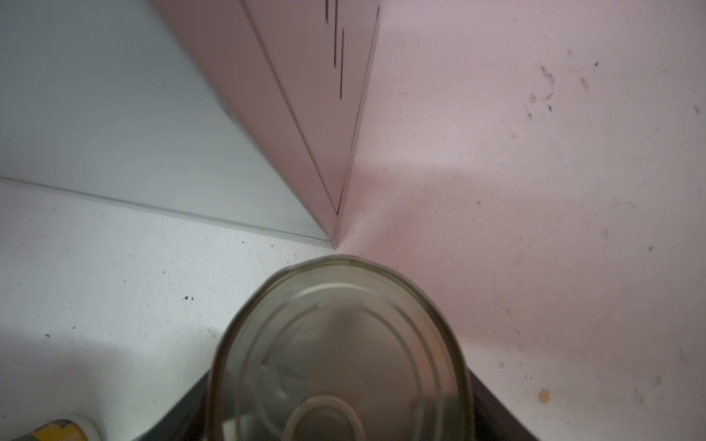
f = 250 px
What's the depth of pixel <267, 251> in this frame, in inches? The z-distance from the camera to pixel <267, 251> is 7.8 in.
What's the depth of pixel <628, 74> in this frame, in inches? The z-distance from the camera to pixel <628, 74> is 7.7 in.
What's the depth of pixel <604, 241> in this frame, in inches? The z-distance from the camera to pixel <604, 241> is 6.6 in.
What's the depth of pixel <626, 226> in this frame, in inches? The z-distance from the camera to pixel <626, 226> is 6.7 in.
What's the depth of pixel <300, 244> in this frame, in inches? The z-distance from the camera to pixel <300, 244> is 7.7 in.
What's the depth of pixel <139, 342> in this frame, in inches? The z-distance from the camera to pixel <139, 342> is 7.6 in.
